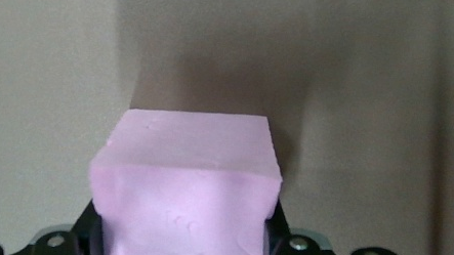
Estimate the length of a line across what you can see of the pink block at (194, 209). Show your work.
Actual size ≈ 5.8 cm
Edge pixels: (96, 209), (273, 209)
Apparent size = 273 - 96 = 177 px
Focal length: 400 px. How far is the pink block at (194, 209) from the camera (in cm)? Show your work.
Distance = focal length × actual size / apparent size = 400 × 5.8 / 177 = 13.1 cm
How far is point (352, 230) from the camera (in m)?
0.19
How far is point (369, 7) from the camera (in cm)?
16.5
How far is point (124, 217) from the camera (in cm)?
12.9
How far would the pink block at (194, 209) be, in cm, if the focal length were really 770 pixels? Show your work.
Distance = focal length × actual size / apparent size = 770 × 5.8 / 177 = 25.2 cm
